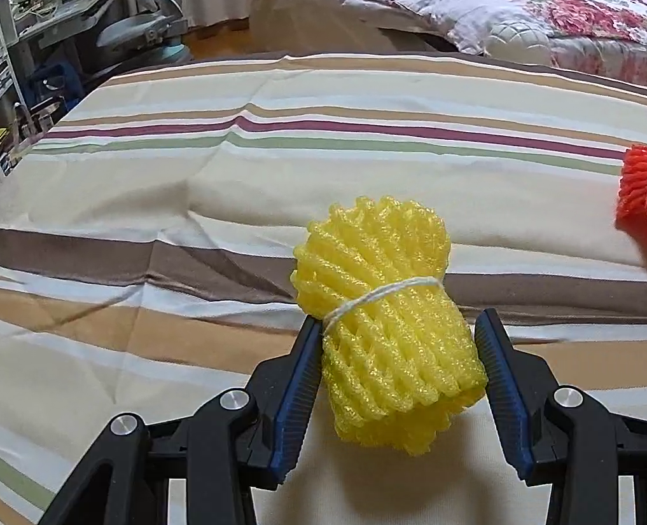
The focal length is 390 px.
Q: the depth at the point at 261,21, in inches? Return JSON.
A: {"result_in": 66.1}
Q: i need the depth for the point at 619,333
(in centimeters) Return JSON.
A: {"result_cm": 13.6}
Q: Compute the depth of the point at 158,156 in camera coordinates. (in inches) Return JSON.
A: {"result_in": 9.8}
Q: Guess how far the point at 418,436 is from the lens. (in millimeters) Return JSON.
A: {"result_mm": 96}
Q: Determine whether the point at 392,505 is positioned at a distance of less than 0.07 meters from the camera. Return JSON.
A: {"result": false}
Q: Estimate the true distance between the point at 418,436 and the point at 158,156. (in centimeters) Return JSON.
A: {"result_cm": 23.9}
